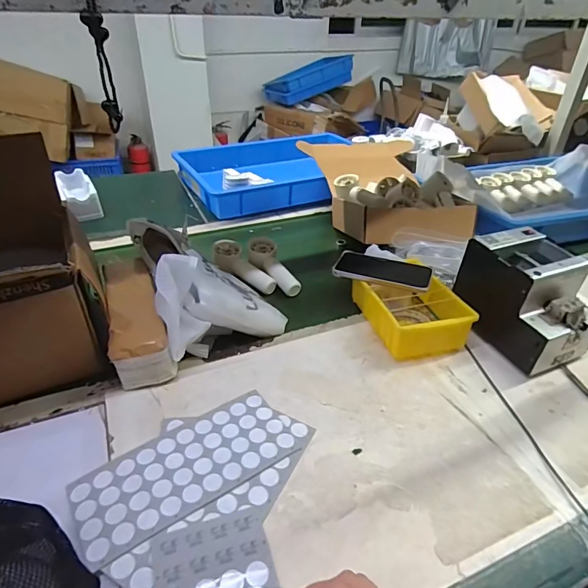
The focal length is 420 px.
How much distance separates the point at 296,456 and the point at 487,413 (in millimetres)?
271

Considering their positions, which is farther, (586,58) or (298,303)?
(586,58)

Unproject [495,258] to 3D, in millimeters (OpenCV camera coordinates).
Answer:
(303, -53, 630)

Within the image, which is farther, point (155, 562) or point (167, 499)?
point (167, 499)

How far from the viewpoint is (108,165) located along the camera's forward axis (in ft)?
8.129

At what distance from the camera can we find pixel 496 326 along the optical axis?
657mm

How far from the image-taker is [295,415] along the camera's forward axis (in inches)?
21.88

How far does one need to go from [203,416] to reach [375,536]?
248mm

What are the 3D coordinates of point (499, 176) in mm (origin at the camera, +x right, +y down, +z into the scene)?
(574, -328, 1174)

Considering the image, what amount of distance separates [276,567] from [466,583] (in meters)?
0.186

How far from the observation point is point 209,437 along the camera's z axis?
0.521m

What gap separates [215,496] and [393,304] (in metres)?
0.419

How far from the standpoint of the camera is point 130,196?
43.33 inches

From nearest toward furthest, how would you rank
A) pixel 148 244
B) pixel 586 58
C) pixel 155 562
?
pixel 155 562 < pixel 148 244 < pixel 586 58

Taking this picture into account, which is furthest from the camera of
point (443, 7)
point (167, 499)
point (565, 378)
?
point (565, 378)

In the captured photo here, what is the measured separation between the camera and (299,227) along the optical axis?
1.025m

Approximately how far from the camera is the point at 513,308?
2.035ft

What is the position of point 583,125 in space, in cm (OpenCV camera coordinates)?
(101.3, -58.8, 146.9)

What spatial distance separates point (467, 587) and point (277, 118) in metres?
2.753

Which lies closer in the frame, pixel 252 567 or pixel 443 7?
pixel 252 567

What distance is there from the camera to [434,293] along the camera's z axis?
70.8 cm

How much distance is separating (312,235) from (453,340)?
0.497m

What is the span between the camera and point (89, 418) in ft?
1.785
